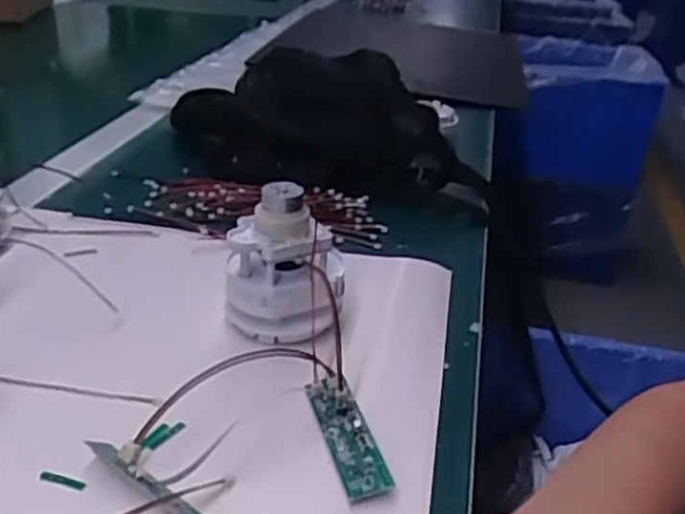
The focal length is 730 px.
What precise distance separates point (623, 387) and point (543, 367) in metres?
0.090

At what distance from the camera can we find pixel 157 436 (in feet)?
1.146

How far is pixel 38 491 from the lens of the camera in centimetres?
31.8

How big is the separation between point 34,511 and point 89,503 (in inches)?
0.89

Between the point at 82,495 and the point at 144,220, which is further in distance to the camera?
the point at 144,220

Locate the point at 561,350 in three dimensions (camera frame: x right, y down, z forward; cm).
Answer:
(23.7, 10.1, 80.0)

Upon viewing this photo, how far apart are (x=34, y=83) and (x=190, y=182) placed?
2.688 feet

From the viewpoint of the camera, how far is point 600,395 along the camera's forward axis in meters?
0.811

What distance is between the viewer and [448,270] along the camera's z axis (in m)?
0.527

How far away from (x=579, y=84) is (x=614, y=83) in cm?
10.8

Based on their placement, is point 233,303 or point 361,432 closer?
point 361,432

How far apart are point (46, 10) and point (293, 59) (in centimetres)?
75.1

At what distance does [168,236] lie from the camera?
525mm

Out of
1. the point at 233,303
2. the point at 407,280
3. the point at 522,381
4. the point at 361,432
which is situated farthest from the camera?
the point at 522,381

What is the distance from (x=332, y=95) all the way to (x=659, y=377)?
46.3cm

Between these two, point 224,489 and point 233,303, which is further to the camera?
point 233,303

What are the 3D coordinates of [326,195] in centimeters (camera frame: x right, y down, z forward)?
(-1.3, -4.9, 58.7)

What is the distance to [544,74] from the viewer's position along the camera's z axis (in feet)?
7.749

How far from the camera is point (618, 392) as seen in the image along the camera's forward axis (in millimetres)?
809

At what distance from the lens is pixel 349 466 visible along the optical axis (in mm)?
338

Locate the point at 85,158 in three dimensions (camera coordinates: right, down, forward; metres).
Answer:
(-0.257, -0.098, 0.724)

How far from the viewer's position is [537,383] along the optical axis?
816 millimetres

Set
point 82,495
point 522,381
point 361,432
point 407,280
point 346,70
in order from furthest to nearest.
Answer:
point 522,381 > point 346,70 > point 407,280 > point 361,432 > point 82,495
